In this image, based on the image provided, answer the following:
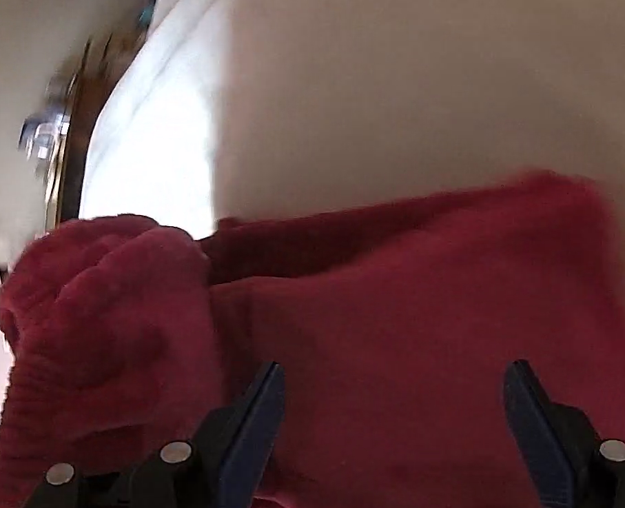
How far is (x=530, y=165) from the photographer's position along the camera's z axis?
0.207 m

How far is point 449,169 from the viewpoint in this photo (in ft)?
0.802

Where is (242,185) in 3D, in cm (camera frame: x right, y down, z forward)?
(-6.7, -6.4, 40.1)

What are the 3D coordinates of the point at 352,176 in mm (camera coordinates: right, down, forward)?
(27, -55, 299)

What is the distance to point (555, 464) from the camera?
0.232ft

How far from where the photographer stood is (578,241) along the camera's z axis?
0.570ft

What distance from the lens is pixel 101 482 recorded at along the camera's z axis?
7.9cm

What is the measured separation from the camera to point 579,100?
0.185 m

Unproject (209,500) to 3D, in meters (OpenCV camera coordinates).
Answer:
(-0.022, 0.047, 0.073)

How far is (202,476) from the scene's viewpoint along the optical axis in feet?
0.257

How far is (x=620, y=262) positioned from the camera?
0.167 metres

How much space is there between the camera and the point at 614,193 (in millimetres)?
171
